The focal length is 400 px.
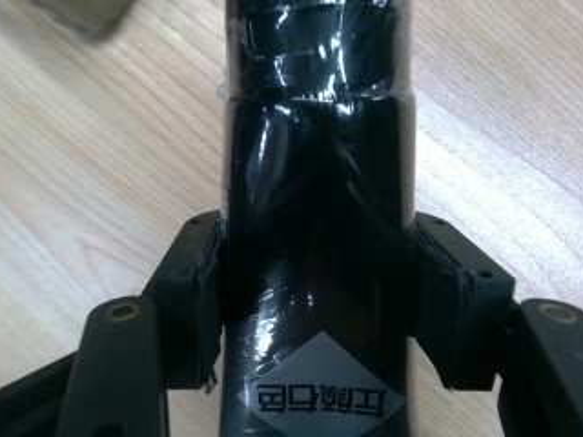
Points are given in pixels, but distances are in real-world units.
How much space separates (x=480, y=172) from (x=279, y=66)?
10.1 centimetres

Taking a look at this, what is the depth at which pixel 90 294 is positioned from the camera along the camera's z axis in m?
0.16

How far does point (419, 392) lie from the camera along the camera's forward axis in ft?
0.49

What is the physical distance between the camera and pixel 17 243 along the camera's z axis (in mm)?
167

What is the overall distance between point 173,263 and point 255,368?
0.088ft

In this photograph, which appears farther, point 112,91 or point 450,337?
point 112,91

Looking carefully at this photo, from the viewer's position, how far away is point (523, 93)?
14.3 cm

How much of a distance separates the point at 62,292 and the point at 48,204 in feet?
0.12

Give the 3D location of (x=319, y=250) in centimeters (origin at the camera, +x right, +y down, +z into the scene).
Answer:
(0.5, 0.6, 7.8)

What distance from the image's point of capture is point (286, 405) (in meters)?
0.08

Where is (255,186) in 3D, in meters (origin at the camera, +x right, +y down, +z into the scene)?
(-0.007, -0.006, 0.078)

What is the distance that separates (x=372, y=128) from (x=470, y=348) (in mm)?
45

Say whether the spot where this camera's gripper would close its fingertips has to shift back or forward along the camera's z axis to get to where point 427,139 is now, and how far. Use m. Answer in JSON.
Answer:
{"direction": "forward", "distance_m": 0.035}

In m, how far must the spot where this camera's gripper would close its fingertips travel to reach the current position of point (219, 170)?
0.06

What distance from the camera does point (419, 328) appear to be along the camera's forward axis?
86 mm

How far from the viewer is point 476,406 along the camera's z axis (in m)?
0.15

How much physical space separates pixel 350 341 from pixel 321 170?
0.112ft

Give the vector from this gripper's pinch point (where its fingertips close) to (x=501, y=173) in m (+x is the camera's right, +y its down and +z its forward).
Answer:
(0.071, -0.023, 0.032)

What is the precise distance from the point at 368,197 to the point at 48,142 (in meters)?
0.15

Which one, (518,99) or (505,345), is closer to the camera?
(505,345)

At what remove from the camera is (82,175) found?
16.3 centimetres

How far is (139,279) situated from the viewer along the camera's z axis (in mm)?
161

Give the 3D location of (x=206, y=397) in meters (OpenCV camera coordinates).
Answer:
(-0.035, 0.073, 0.160)

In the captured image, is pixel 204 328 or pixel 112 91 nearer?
pixel 204 328

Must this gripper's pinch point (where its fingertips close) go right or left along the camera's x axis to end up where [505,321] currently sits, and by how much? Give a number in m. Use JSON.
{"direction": "right", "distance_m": 0.033}
